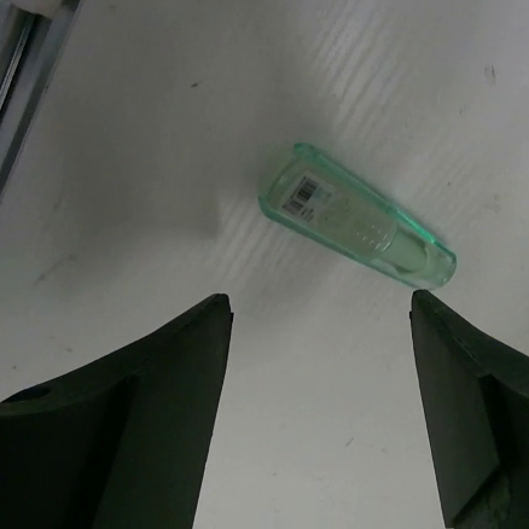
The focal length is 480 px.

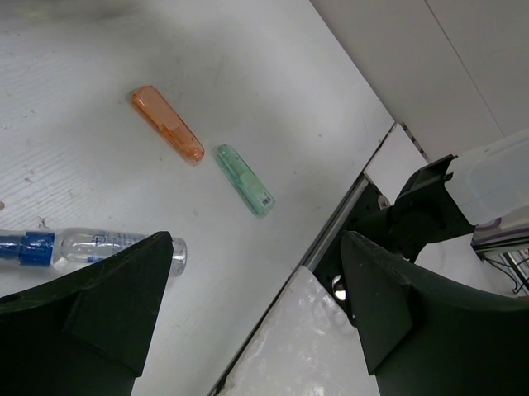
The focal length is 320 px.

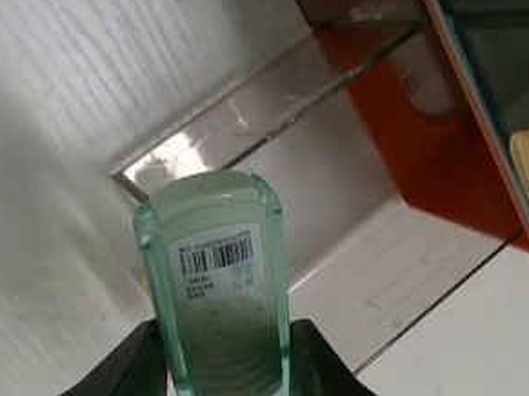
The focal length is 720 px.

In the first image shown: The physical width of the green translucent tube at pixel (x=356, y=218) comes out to 3 centimetres.
